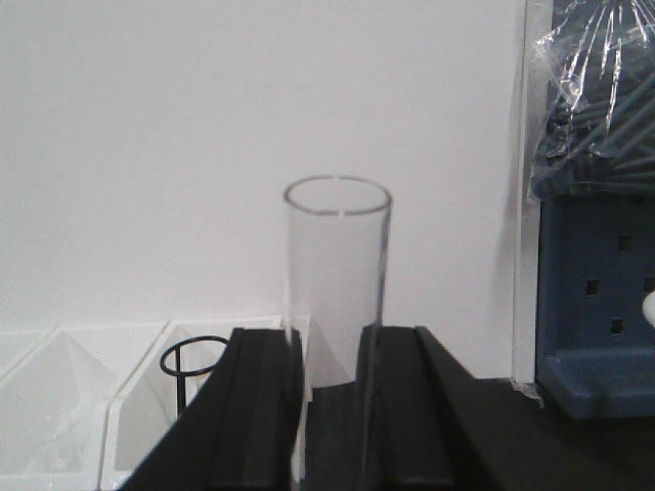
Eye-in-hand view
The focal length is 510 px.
Less than 27 centimeters from the camera: is that where point (32, 226) is? Write 1 for yes and 0 for no.
0
Give me the range from the camera to point (574, 366). Give it in cm. Answer in a sentence.
Its depth is about 63.2 centimeters.
Is point (300, 109) less than 100 centimeters out from the lens? Write 1 for yes and 0 for no.
1
What's the distance to point (270, 163) from the camera position? Give it in cm. Answer in a sentence.
It's 63.7 centimeters away.
What's the camera's distance to point (236, 333)? Give it in cm. Tell me briefly.
Depth: 11.2 centimeters.
